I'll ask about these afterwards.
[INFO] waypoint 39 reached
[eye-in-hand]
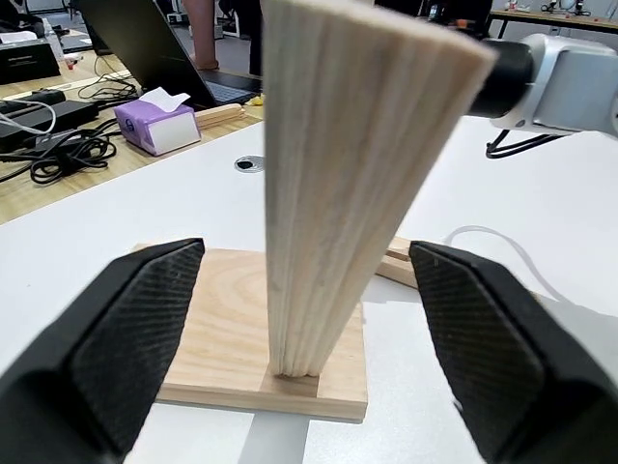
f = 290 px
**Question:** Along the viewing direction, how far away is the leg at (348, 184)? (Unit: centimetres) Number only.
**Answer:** 7.6

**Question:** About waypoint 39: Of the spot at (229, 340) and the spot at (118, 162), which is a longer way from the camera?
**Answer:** spot at (118, 162)

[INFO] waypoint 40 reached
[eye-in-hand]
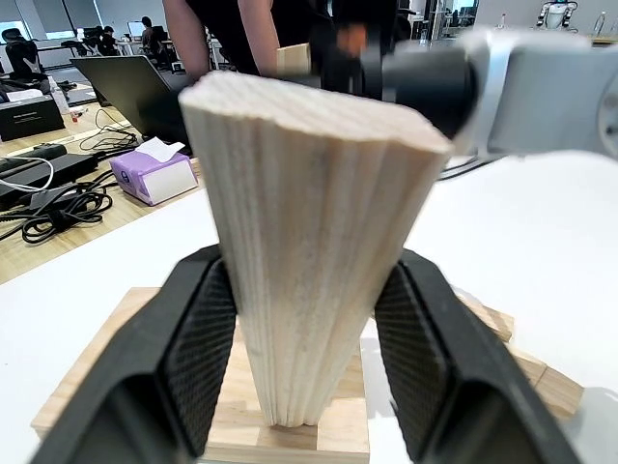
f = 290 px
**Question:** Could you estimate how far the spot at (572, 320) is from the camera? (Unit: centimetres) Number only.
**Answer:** 29.3

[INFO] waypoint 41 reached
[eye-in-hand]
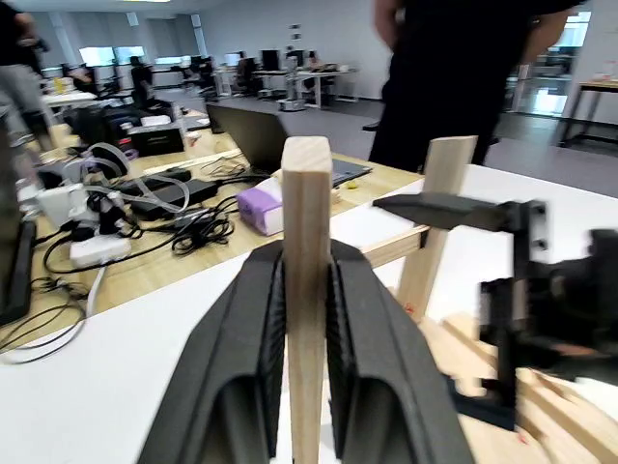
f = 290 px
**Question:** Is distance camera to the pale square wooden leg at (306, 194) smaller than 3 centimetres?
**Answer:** no

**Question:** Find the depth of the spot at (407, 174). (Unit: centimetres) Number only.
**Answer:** 95.7

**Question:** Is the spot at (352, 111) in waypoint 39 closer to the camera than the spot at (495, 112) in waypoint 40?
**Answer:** yes

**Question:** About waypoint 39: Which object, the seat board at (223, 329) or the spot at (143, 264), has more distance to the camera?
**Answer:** seat board at (223, 329)

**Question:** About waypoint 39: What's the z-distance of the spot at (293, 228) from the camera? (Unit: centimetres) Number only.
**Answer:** 9.1

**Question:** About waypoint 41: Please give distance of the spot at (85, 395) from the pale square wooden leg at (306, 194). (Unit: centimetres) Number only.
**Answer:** 40.3

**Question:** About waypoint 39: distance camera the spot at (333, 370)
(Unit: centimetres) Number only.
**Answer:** 21.2

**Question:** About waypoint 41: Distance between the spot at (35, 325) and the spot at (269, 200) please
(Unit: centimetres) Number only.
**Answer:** 43.3

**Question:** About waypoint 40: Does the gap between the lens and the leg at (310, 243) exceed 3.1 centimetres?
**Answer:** yes

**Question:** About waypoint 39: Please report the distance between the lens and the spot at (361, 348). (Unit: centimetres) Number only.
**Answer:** 22.6

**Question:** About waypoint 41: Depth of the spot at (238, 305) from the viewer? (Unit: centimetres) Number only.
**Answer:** 6.7

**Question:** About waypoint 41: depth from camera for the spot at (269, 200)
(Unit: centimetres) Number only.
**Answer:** 63.8

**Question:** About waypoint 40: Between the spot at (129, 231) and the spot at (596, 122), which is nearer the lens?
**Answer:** spot at (596, 122)

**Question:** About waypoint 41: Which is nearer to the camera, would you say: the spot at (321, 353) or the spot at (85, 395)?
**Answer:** spot at (321, 353)

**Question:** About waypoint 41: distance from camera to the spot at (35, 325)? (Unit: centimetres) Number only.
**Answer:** 41.9

